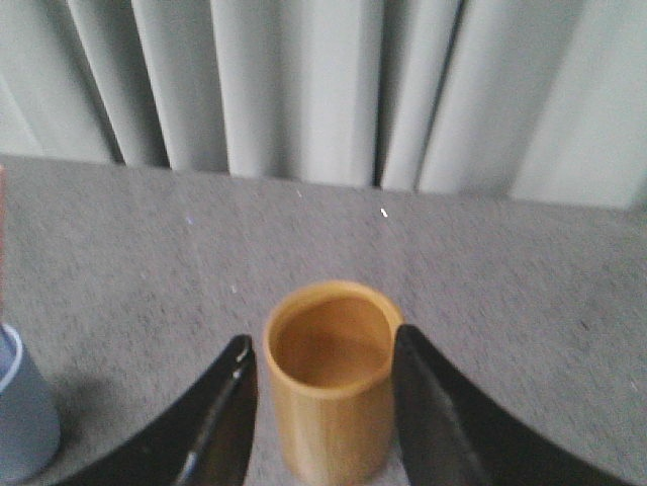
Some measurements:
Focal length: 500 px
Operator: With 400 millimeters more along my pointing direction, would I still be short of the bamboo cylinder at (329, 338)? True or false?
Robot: false
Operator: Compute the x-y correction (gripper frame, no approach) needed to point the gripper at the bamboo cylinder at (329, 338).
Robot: 1 millimeter to the right, then 104 millimeters down
